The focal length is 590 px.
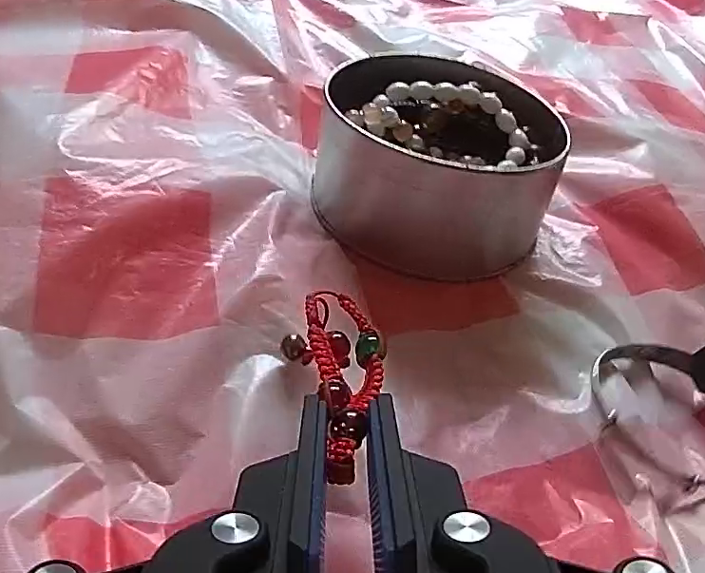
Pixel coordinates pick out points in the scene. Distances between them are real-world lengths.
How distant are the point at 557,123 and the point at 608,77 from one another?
158mm

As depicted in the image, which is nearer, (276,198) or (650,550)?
(650,550)

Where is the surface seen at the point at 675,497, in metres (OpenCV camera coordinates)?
(0.105, 0.069, 0.161)

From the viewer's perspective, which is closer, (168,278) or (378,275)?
(168,278)

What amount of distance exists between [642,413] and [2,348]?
20.3cm

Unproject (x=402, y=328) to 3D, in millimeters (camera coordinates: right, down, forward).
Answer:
(17, 14, 194)

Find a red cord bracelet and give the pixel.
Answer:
(342, 361)

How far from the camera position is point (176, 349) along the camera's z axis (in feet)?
0.519

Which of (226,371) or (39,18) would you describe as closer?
(226,371)

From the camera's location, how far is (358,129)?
0.190 metres

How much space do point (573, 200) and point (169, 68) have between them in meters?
0.194

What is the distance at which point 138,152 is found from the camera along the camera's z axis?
0.194 meters

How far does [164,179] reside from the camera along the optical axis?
7.48 inches

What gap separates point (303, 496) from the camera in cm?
9.1

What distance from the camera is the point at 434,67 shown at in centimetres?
25.2

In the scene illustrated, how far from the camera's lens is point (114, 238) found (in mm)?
167

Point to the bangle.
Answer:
[622, 374]

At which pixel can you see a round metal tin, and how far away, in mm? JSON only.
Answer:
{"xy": [439, 165], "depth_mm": 184}

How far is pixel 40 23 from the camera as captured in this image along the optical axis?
9.70 inches

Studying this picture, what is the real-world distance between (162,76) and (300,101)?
70 mm
